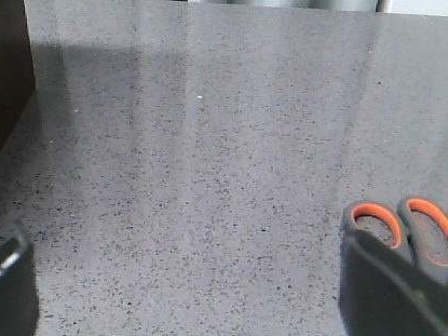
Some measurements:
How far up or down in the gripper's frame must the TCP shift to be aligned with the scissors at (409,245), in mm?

down: 131

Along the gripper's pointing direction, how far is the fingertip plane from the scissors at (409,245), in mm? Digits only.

209

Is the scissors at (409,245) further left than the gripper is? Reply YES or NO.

NO.

